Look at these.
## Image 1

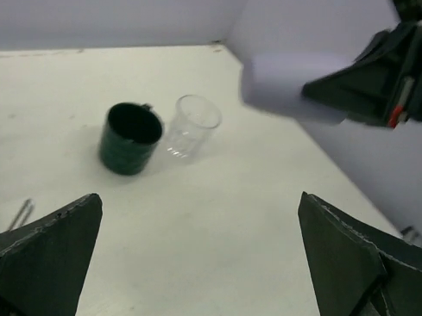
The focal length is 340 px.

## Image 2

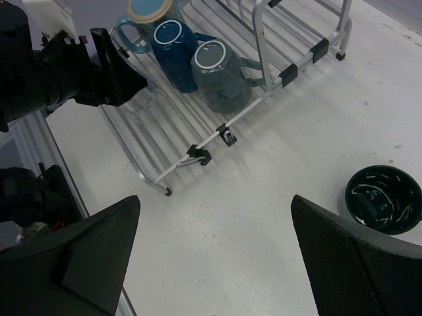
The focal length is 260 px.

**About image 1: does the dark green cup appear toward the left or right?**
Left

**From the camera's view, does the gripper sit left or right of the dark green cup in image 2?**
Left

